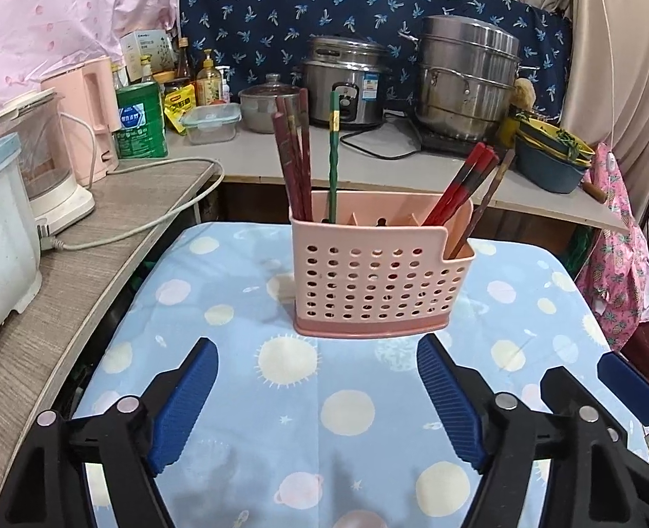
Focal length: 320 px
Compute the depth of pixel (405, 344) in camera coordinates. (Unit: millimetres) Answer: roughly 340mm
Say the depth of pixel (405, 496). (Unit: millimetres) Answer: roughly 210mm
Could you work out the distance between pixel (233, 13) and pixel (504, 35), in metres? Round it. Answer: roughly 0.87m
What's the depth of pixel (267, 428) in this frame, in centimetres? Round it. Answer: roughly 26cm
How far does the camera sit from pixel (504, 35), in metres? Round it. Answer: roughly 0.51m
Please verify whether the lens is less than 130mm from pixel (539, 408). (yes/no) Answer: no
